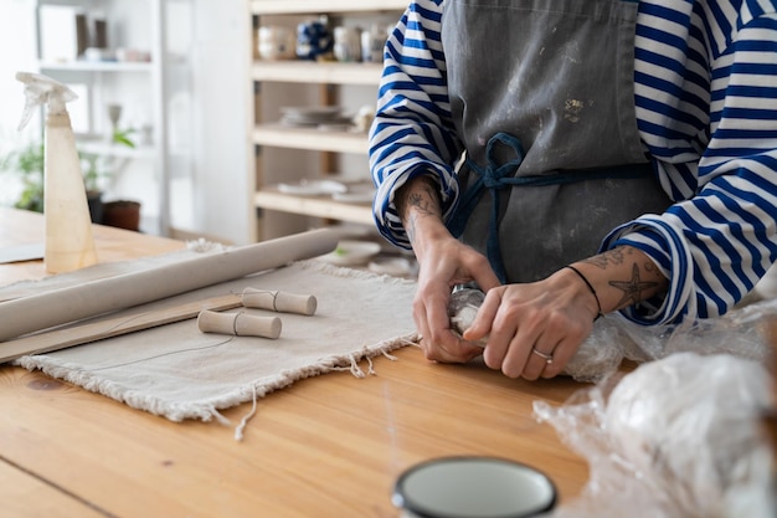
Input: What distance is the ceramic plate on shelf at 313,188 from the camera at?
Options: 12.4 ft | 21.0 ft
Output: 12.4 ft
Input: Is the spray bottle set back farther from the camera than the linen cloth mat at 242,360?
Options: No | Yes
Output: Yes
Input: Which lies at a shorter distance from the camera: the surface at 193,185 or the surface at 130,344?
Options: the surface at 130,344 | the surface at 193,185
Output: the surface at 130,344
